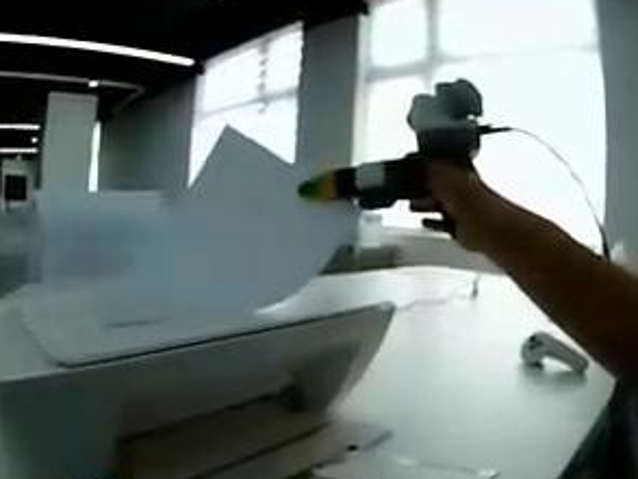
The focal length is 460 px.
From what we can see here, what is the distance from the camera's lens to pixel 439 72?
2672mm

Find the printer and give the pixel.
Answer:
(187, 382)

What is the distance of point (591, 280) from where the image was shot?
1.056 ft

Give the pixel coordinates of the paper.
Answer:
(235, 230)

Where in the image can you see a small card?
(406, 477)

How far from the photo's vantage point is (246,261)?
42.1 centimetres

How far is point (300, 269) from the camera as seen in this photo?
0.423m

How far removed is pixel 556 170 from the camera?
2198 mm
